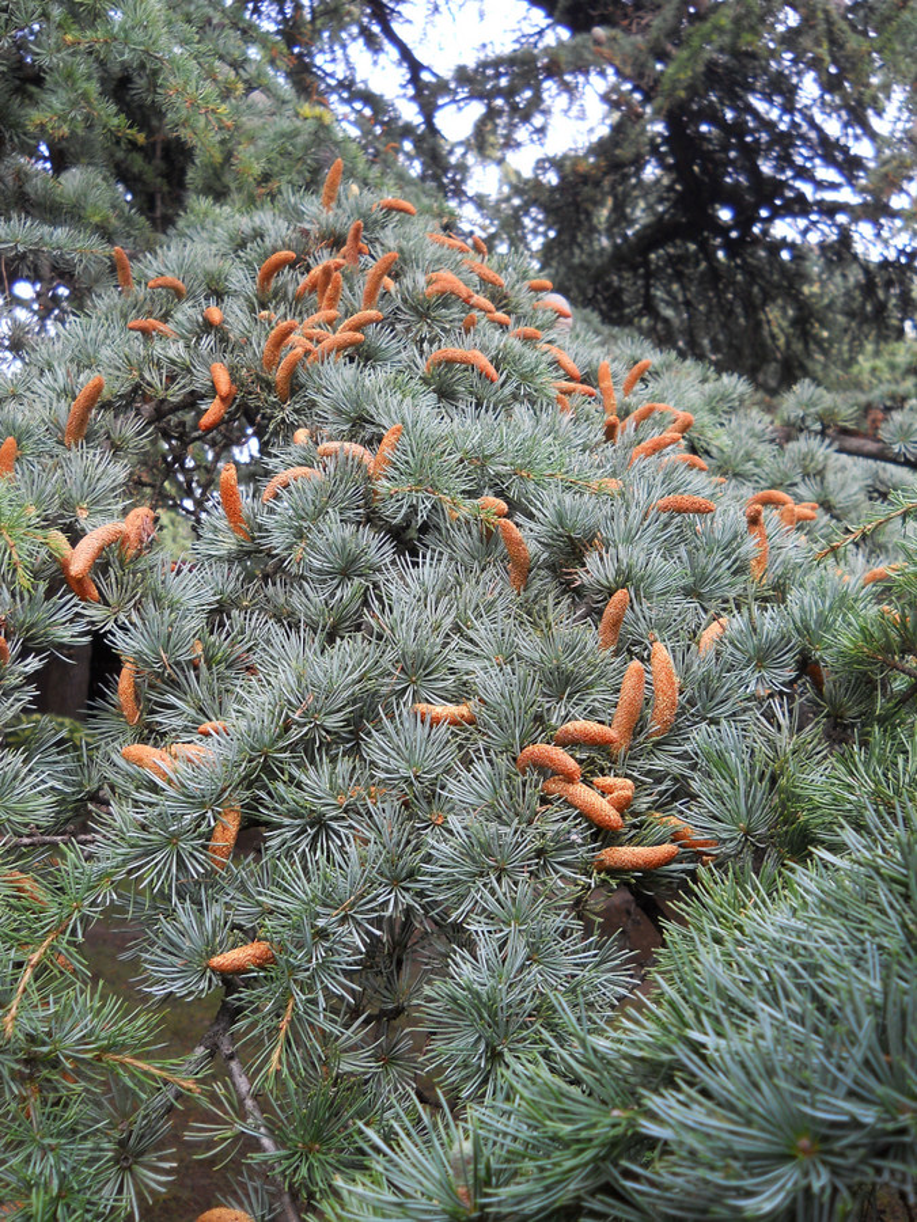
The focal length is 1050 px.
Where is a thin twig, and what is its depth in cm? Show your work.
Location: (151, 1070)
Endpoints: (99, 1052), (200, 1089)
Apparent span = √((200 − 99)² + (1089 − 1052)²) = 108 px
Actual span ≈ 5.3 cm
Depth = focal length × actual span / apparent span = 1050 × 5.3 / 108 = 51.5 cm
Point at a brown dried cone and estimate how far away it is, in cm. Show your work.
Location: (629, 705)
Endpoints: (618, 750), (637, 661)
Apparent span = √((637 − 618)² + (750 − 661)²) = 91 px
Actual span ≈ 5.1 cm
Depth = focal length × actual span / apparent span = 1050 × 5.1 / 91 = 58.8 cm
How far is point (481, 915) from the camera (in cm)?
55.1
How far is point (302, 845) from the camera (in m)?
0.587
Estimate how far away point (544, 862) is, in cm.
56.2
